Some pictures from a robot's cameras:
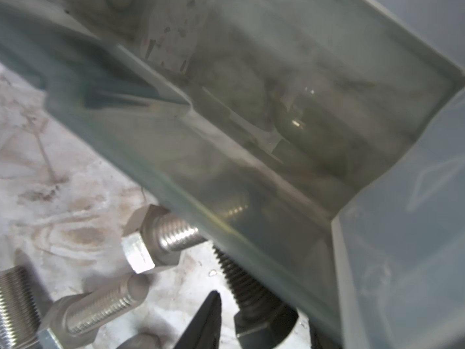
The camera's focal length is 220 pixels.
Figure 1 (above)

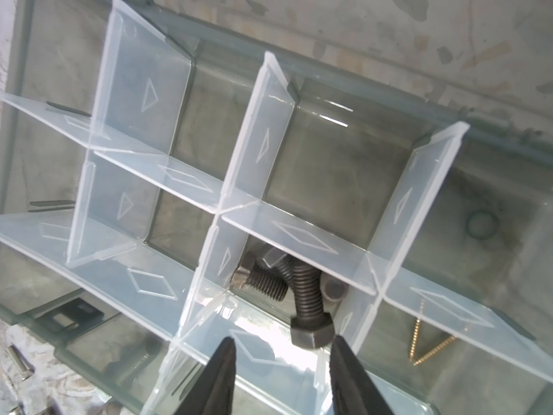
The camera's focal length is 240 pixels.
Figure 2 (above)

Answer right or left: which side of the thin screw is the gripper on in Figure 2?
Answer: Left.
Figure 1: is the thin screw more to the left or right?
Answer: Left.
